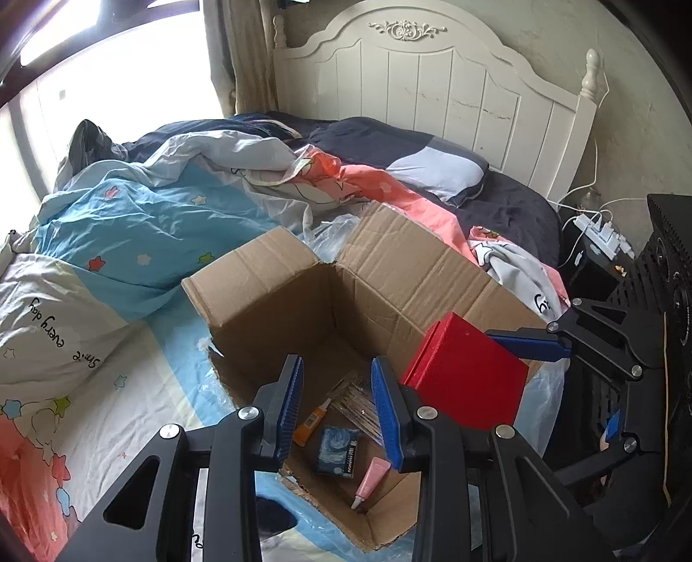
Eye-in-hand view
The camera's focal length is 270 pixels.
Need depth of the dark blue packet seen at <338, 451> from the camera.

Around 27.2cm

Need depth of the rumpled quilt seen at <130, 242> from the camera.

Around 34.4cm

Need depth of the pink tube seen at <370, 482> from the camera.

Around 25.5cm

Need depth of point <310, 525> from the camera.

Around 23.1cm

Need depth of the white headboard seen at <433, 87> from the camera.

Around 69.8cm

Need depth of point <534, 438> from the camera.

Around 22.9cm

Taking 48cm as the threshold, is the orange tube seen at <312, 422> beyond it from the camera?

No

